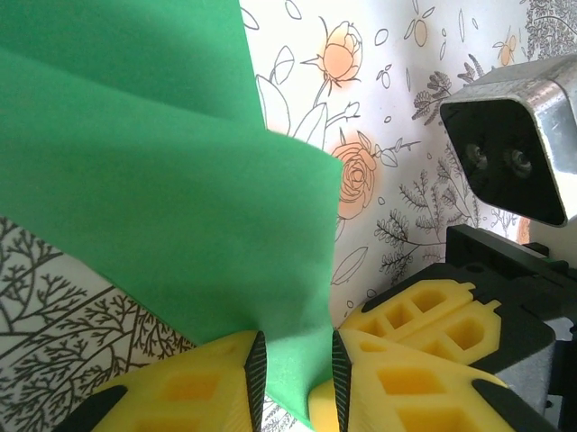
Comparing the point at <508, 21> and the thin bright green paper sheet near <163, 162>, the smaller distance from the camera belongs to the thin bright green paper sheet near <163, 162>.
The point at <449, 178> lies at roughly 6.6 inches from the camera.
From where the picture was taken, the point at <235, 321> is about 3.5 inches away.
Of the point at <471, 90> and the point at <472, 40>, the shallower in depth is the point at <471, 90>.
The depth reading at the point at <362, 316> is 5.0 inches.
